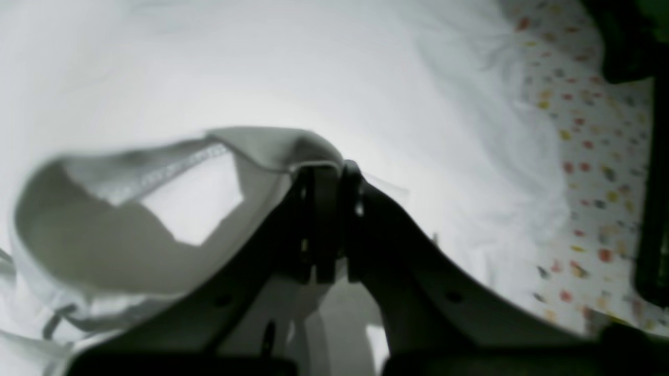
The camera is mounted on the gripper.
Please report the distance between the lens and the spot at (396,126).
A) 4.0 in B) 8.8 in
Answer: B)
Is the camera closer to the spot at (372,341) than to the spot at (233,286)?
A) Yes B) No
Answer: B)
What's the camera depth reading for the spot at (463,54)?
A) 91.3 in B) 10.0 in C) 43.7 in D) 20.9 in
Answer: B)
